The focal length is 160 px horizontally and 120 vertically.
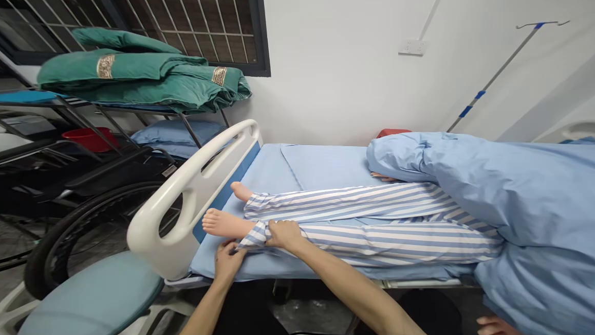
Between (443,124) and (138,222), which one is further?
(443,124)

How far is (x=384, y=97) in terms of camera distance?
1.20m

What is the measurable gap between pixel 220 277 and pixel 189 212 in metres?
0.23

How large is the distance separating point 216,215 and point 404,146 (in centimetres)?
77.0

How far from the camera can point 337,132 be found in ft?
4.54

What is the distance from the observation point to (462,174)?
1.483ft

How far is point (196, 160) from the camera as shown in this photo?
1.615 feet

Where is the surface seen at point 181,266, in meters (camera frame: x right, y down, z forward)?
(-0.301, 0.341, 0.458)

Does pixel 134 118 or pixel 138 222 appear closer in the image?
pixel 138 222

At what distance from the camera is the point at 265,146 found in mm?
1102

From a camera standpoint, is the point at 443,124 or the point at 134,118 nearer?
the point at 443,124

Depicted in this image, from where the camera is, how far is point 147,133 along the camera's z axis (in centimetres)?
133.0

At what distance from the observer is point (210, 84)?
3.053 feet

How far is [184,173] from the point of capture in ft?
1.49

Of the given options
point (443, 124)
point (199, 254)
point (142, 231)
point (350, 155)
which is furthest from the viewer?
point (443, 124)

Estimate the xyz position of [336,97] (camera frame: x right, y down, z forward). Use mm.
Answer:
(308, -714, 1199)

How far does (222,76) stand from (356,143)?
46.96 inches

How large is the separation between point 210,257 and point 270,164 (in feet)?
1.83

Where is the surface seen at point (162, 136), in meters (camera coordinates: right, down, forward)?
(-1.019, -0.317, 1.315)

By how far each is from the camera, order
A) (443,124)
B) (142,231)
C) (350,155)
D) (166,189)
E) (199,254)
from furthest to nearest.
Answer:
(443,124)
(350,155)
(199,254)
(166,189)
(142,231)

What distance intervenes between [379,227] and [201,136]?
55.32 inches

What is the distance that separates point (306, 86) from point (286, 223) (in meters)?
1.24

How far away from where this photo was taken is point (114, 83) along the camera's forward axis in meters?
0.93
